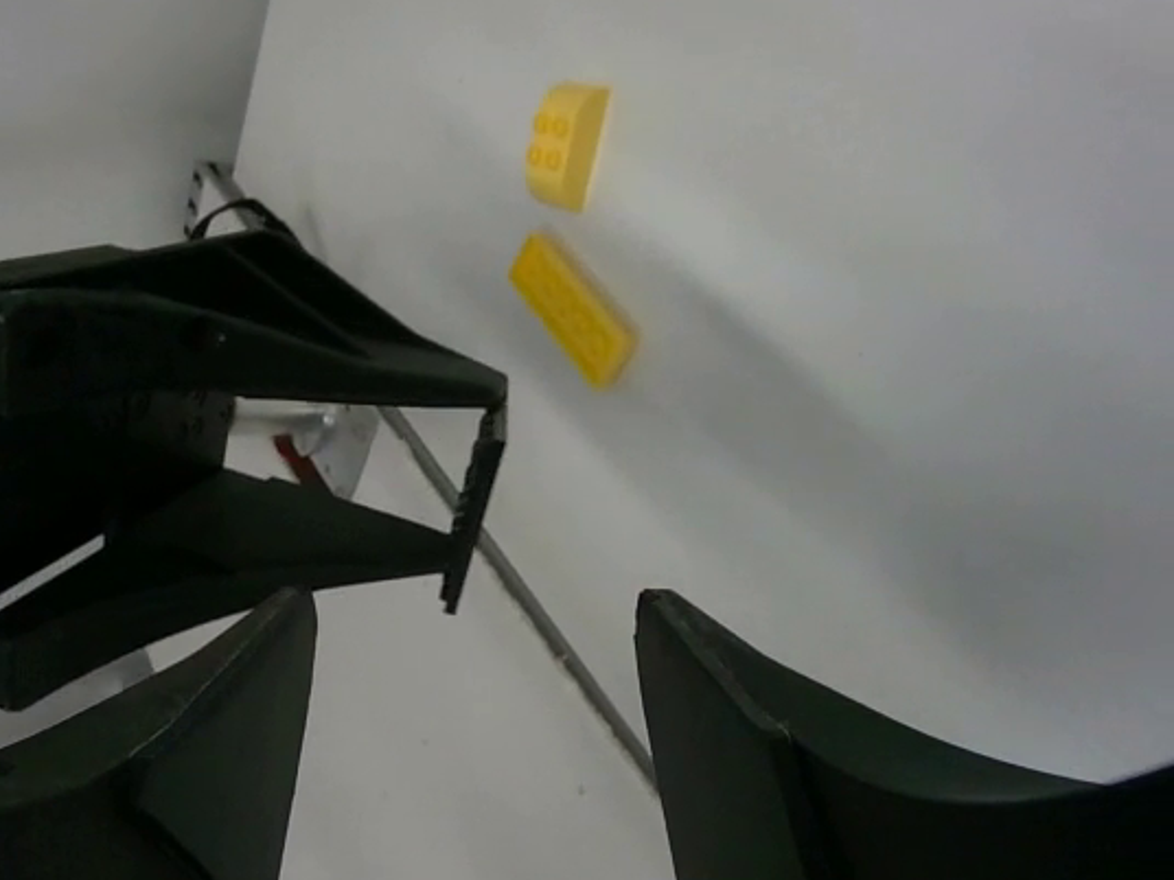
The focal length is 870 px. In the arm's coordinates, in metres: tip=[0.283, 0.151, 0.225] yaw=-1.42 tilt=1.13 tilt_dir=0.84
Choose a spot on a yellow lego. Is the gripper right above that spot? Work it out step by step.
Yellow lego: pixel (557, 290)
Where the gripper would land: (1034, 509)
Offset right in the picture ≈ -0.231 m
Offset up in the picture ≈ 0.099 m
Picture right, in the arm's axes = (cos(yaw), sin(yaw)) = (cos(-1.42), sin(-1.42)) = (0.150, -0.989)
Picture up, in the arm's axes = (-sin(yaw), cos(yaw)) = (0.989, 0.150)
Move = offset right × picture right + offset up × picture up = -0.231 × (0.150, -0.989) + 0.099 × (0.989, 0.150) = (0.063, 0.243) m
Goal = tip + move = (0.283, 0.151) + (0.063, 0.243) = (0.346, 0.394) m
Length of the move = √(0.063² + 0.243²) = 0.251 m
Lined up (within 0.02 m)? 0.251 ≥ 0.02, so no
